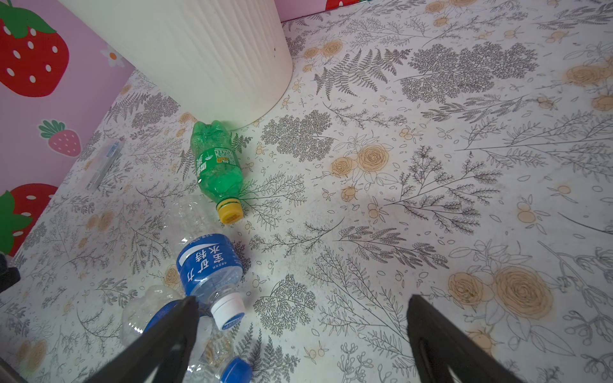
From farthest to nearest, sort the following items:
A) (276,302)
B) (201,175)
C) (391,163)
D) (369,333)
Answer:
(201,175)
(391,163)
(276,302)
(369,333)

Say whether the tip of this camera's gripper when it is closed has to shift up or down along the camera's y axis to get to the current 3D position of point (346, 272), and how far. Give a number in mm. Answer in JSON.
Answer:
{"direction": "down", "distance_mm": 37}

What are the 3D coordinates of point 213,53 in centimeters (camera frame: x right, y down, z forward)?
(-11.5, -15.9, 27.5)

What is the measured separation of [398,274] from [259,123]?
0.30m

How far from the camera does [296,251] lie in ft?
0.87

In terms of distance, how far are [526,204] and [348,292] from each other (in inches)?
7.56

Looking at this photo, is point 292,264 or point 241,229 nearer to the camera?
point 292,264

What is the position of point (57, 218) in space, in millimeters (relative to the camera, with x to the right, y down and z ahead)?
(-538, 65, 470)

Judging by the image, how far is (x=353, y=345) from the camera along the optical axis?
0.21 m

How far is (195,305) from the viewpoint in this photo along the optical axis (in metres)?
0.09

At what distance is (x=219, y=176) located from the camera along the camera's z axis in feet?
0.94

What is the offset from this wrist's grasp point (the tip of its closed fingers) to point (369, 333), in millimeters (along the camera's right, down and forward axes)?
(66, 83, 113)

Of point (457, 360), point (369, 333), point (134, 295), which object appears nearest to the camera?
point (457, 360)

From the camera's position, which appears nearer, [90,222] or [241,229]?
[241,229]

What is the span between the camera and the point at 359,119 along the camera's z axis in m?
0.31

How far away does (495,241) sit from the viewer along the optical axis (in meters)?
0.20

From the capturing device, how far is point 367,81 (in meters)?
0.34

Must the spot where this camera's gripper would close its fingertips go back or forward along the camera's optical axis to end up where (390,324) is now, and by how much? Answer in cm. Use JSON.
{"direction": "forward", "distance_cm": 11.1}

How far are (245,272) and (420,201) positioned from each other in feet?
0.74

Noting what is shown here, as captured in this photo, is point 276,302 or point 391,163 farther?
point 391,163

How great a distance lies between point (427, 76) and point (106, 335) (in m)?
0.57

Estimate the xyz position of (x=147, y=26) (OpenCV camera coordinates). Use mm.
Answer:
(-168, -163, 233)

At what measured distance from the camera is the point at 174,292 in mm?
292

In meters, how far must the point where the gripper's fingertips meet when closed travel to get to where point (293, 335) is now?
0.17

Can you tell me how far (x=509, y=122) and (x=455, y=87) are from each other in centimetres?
7.5

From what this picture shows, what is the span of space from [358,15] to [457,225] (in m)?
0.40

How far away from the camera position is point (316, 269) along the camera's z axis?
0.813 ft
